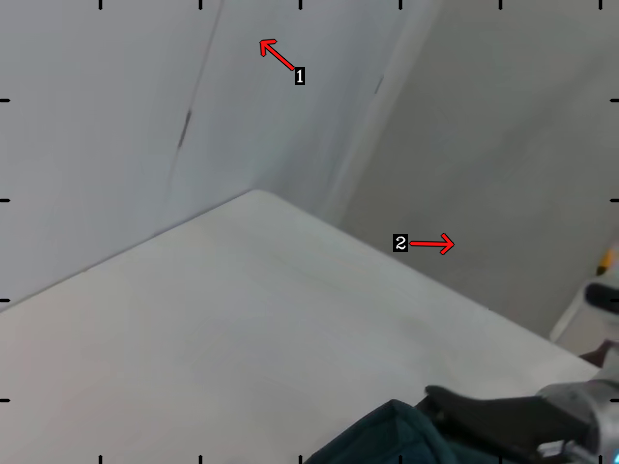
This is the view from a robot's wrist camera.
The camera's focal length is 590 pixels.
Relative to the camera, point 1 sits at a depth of 58.9cm.
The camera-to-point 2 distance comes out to 156.1cm.
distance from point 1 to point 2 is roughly 108.6cm
